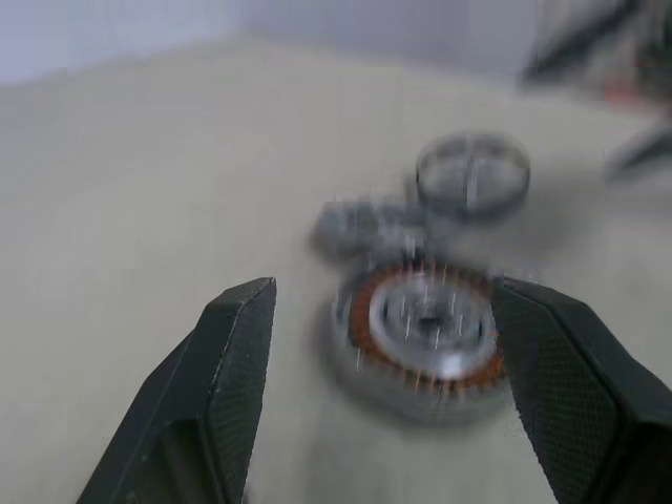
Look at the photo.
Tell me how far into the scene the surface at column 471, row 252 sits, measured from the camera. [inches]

9.6 in

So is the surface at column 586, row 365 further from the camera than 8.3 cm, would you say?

no

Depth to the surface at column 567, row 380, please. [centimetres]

6.8 cm

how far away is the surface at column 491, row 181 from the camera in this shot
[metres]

0.286 m

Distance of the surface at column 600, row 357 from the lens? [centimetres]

6.4 cm

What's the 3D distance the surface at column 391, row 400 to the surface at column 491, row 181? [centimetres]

18.5 cm

